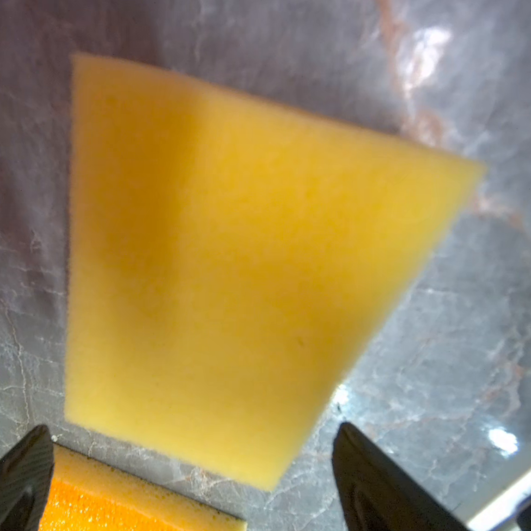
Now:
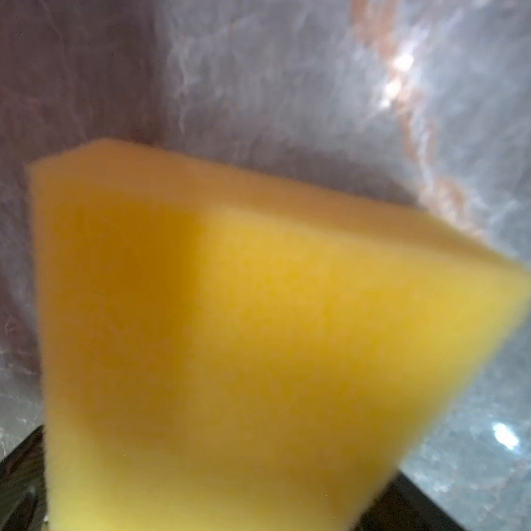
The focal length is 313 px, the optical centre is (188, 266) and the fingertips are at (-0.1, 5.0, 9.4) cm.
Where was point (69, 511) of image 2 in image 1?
[82, 398]
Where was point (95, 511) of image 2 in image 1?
[105, 397]
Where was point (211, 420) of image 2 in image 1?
[207, 302]
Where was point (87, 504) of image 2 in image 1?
[99, 390]
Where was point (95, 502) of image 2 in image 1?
[106, 387]
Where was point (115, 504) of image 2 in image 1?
[123, 388]
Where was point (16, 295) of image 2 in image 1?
[42, 213]
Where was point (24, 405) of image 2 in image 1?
[43, 324]
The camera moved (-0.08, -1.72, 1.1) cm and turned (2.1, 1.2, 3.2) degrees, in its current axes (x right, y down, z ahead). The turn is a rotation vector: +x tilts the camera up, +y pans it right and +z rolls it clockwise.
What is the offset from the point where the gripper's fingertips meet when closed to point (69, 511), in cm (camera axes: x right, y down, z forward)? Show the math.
Same point in image 1: (82, 398)
Lens distortion: small
Corrected for the turn = (82, 398) rotated by (-2.1, -1.2, -3.2) degrees = (81, 419)
Disparity in y = 419 − 511 = -92 px
Pixels from centre = 419 − 266 = 153 px
Depth = (focal length × move down − pixels from centre × move ahead) ÷ disparity = (313 × (-1.72) − 153 × 1.1) ÷ (-92) = (-538.36 − 168.3) ÷ (-92) = -706.66 ÷ (-92) = 7.7 cm
Right of the camera ≈ -2.9 cm
Down from the camera ≈ 5.6 cm
Offset = (right, down, depth) − fingertips = (-2.9, 5.6, 7.7) − (-0.1, 5.0, 9.4) = (-2.8, 0.6, -1.7) cm
Between the fingers? maybe
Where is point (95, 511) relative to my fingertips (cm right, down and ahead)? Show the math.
Same point in image 1: (105, 397)
Lens distortion: small
Corrected for the turn = (105, 397) rotated by (-2.1, -1.2, -3.2) degrees = (104, 416)
Disparity in y = 416 − 511 = -95 px
Pixels from centre = 416 − 266 = 150 px
Depth = (focal length × move down − pixels from centre × move ahead) ÷ disparity = (313 × (-1.72) − 150 × 1.1) ÷ (-95) = (-538.36 − 165) ÷ (-95) = -703.36 ÷ (-95) = 7.4 cm
Right of the camera ≈ -2.2 cm
Down from the camera ≈ 5.4 cm
Offset = (right, down, depth) − fingertips = (-2.2, 5.4, 7.4) − (-0.1, 5.0, 9.4) = (-2.1, 0.4, -2.0) cm
Between the fingers? maybe
